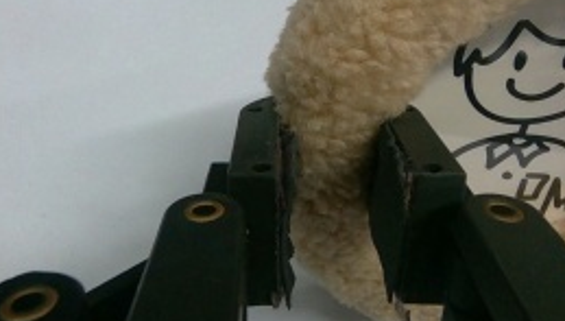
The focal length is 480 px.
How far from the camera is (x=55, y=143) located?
0.580 feet

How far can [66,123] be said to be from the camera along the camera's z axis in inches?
7.18

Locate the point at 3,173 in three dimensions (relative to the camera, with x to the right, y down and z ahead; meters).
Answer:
(-0.099, 0.005, 0.168)

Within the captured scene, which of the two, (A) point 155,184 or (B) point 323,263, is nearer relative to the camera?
(B) point 323,263

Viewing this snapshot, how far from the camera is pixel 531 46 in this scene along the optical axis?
106mm

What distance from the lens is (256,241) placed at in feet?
0.264

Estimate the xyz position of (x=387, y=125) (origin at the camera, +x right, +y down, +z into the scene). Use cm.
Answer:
(2.0, -0.7, 9.1)

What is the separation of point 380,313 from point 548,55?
0.074 m

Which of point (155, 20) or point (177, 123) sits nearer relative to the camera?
point (177, 123)

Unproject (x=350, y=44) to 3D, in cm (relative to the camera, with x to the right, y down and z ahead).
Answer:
(1.2, -2.1, 8.6)

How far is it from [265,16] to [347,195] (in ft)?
0.490

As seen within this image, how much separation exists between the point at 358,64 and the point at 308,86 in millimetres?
11

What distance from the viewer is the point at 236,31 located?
21.9 cm

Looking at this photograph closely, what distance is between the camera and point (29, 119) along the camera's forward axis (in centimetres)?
18.2

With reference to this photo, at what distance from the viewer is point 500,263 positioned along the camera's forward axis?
64 millimetres

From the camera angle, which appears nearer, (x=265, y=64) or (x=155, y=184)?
(x=155, y=184)

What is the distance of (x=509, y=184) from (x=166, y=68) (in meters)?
0.141

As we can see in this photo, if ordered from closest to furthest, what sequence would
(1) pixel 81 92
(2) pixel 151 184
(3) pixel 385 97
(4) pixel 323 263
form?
(3) pixel 385 97
(4) pixel 323 263
(2) pixel 151 184
(1) pixel 81 92

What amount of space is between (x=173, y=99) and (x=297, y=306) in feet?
0.314

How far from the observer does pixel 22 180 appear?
0.168 metres

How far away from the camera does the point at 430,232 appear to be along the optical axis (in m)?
0.080

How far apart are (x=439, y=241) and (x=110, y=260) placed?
0.112 m

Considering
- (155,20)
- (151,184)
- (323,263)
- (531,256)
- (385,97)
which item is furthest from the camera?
(155,20)
